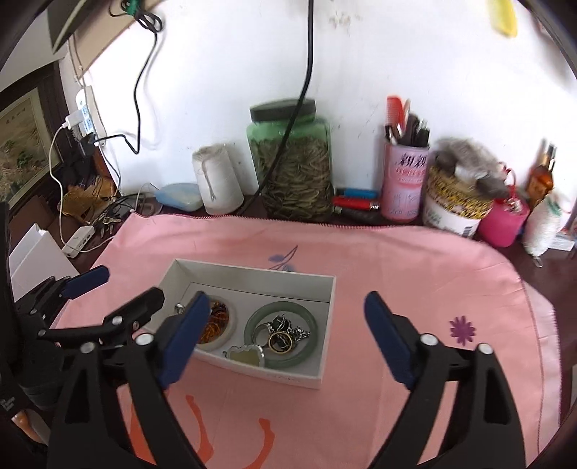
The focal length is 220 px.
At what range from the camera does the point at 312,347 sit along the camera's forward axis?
0.184 m

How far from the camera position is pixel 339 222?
318 mm

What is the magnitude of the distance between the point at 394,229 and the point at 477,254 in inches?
5.00

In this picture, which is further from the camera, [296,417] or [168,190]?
[168,190]

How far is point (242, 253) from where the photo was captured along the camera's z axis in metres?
0.295

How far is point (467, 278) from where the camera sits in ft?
0.664

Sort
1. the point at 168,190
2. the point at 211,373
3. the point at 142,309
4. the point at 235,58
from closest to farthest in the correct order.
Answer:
1. the point at 142,309
2. the point at 211,373
3. the point at 235,58
4. the point at 168,190

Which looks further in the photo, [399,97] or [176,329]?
[399,97]

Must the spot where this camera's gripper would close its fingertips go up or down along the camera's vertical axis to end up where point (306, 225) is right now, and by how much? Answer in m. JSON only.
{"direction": "up", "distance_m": 0.050}

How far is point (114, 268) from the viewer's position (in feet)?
1.006

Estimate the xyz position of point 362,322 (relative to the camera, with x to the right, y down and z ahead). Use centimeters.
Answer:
(7.5, 8.5, 19.9)

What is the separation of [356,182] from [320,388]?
303mm

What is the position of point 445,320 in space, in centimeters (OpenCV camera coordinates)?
(16.6, 8.8, 17.6)

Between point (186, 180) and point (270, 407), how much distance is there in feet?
1.490

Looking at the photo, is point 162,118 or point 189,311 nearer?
point 189,311

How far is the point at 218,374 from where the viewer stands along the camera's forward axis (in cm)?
17.7

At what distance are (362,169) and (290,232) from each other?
0.161m

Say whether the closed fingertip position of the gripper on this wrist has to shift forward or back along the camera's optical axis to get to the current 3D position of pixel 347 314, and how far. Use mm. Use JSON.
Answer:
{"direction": "forward", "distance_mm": 79}

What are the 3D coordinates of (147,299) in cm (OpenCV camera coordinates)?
(-9.4, 4.2, 12.4)

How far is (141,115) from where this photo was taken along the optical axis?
351 millimetres

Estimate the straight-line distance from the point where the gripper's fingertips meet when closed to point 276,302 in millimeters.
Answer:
98

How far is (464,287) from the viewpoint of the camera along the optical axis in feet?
0.641

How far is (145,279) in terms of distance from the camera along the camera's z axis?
0.284 meters

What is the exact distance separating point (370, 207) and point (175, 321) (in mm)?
319

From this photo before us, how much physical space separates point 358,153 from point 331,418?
1.106ft

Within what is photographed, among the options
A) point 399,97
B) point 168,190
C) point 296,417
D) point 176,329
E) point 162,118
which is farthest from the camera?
point 168,190

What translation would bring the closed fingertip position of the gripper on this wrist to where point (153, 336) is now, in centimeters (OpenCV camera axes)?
(-5.3, 0.3, -6.1)
